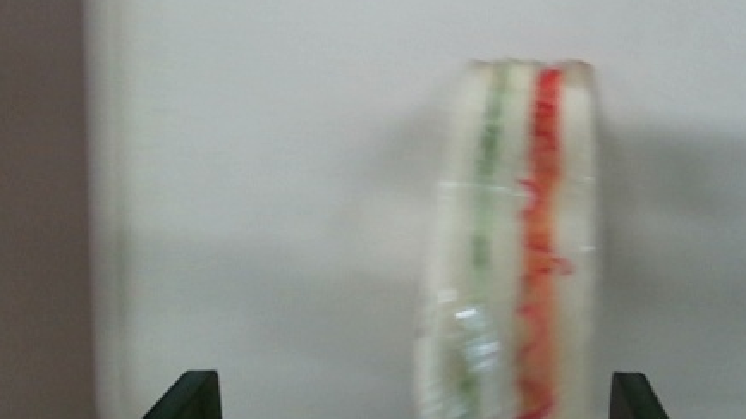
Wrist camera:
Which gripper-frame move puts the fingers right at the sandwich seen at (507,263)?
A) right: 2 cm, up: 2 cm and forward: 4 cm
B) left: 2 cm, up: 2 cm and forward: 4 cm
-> A)
